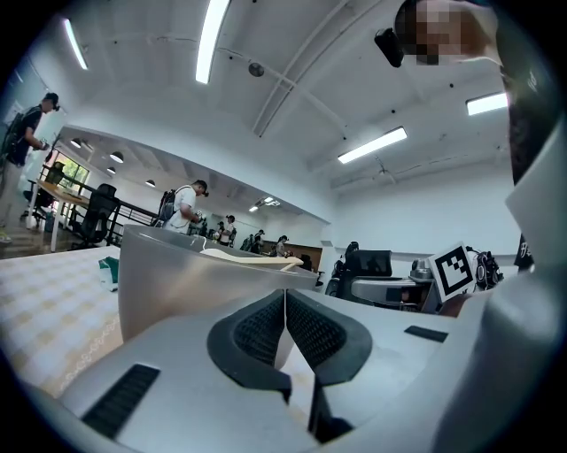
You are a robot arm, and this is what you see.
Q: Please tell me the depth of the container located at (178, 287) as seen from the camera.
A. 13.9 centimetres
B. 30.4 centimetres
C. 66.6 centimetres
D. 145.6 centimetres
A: A
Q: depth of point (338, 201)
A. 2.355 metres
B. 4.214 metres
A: B
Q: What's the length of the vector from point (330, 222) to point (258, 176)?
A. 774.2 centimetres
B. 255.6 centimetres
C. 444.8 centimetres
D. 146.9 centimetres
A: B
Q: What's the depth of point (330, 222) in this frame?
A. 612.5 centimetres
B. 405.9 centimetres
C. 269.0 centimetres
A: B
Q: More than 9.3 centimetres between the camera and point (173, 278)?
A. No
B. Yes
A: B
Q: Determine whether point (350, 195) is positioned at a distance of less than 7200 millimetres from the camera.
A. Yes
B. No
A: A
